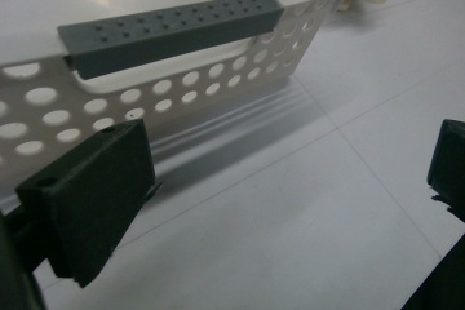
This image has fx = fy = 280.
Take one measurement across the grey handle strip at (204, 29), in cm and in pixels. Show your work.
Actual span ≈ 7.7 cm
Endpoints: (70, 53), (280, 17)
Span in the image = √((280 - 70)² + (53 - 17)²) = 213 px
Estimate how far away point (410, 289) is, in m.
0.161
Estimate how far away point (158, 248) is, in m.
0.135
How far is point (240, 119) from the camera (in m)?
0.184
